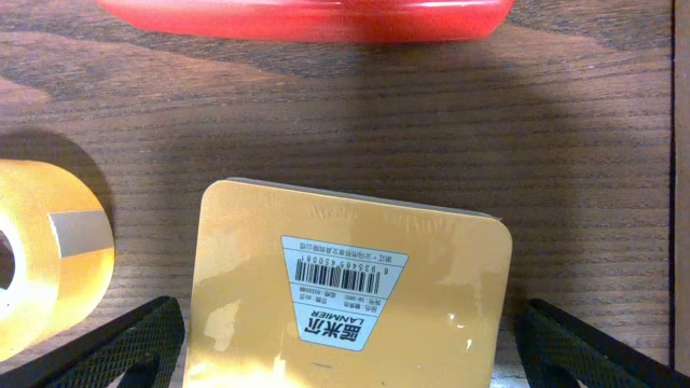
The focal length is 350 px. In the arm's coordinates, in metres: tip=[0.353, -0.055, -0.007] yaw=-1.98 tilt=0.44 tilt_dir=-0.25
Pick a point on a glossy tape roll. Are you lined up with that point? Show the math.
Glossy tape roll: at (54, 219)
Spot straight below the gripper: (343, 317)
Error right in the picture ≈ -0.077 m
Error up in the picture ≈ 0.026 m
Picture right, in the arm's axes = (cos(yaw), sin(yaw)) = (cos(-1.98), sin(-1.98)) = (-0.398, -0.917)
Picture up, in the arm's axes = (-sin(yaw), cos(yaw)) = (0.917, -0.398)
Move = error right × picture right + error up × picture up = -0.077 × (-0.398, -0.917) + 0.026 × (0.917, -0.398) = (0.054, 0.060) m
Goal = tip + move = (0.353, -0.055) + (0.054, 0.060) = (0.407, 0.005) m
Length of the move = √(0.054² + 0.060²) = 0.081 m
Lined up (within 0.02 m)? 0.081 ≥ 0.02, so no
